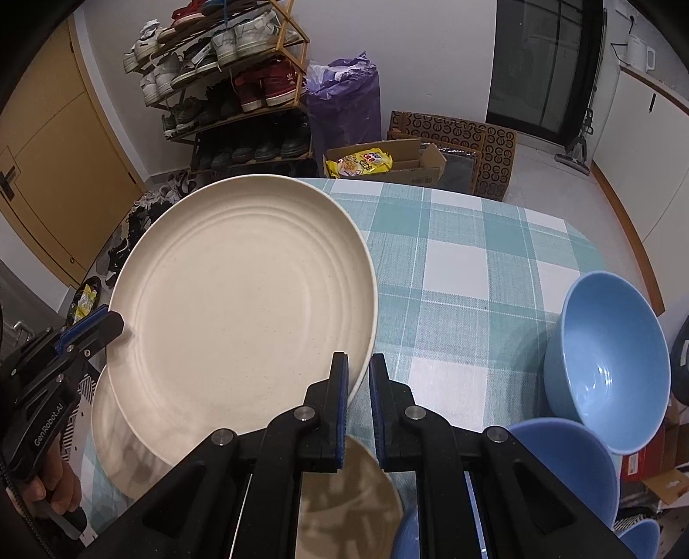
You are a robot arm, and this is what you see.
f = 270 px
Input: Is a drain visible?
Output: Nope
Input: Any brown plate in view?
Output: Yep
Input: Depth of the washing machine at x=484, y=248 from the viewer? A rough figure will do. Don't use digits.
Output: Washing machine not found
